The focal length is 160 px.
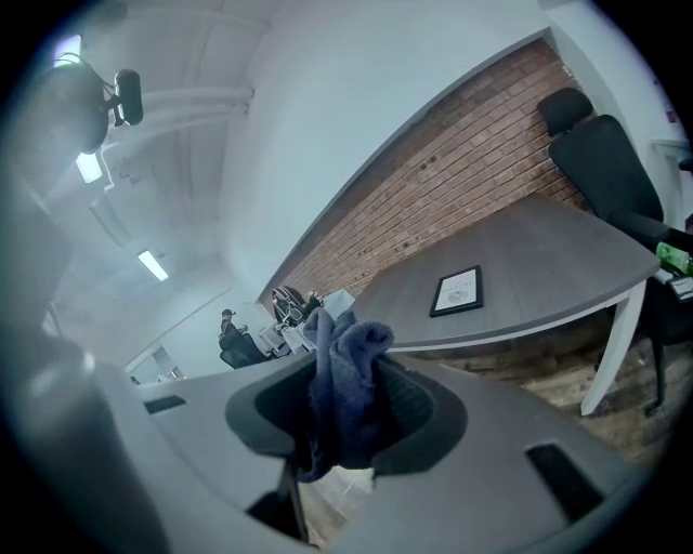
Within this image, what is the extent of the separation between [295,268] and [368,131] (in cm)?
175.4

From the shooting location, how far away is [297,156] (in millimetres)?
1067

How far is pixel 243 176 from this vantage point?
156.4 cm

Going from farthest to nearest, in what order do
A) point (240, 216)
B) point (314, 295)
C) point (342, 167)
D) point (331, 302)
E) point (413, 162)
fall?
point (240, 216) > point (314, 295) > point (331, 302) > point (342, 167) > point (413, 162)

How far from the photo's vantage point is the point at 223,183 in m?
1.88

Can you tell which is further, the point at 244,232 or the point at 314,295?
the point at 244,232

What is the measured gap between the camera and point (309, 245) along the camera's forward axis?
1710mm

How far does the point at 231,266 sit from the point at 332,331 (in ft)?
14.34

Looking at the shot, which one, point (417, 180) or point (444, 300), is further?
point (417, 180)

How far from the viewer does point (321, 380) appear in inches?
3.26

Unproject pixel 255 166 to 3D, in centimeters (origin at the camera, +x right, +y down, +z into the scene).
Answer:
(-91.4, -112.0, 137.1)

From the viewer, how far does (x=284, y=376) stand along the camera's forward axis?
7.0 centimetres

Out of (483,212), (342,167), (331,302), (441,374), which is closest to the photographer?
(441,374)

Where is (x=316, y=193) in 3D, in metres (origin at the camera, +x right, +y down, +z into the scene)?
(-0.207, -0.621, 1.151)

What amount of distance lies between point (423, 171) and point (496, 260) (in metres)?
0.68

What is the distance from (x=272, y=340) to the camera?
3226mm

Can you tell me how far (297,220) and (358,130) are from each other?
0.90 meters

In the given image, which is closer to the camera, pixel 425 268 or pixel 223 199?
pixel 425 268

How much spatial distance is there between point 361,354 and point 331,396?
1.18 inches

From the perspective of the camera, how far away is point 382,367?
0.08m

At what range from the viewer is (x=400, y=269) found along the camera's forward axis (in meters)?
1.02

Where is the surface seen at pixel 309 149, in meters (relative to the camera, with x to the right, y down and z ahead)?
(-0.249, -0.895, 0.985)

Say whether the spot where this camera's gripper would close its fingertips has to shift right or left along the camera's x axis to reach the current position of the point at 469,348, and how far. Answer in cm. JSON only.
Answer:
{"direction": "right", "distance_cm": 29.7}

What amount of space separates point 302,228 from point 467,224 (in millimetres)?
1275

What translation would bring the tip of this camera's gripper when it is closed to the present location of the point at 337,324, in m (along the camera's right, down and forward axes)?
(0.002, -0.020, 0.001)

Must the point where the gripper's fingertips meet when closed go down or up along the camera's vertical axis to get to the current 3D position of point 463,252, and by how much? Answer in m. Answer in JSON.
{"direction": "up", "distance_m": 0.151}

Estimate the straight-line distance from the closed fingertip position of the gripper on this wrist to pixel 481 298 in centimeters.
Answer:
43.5
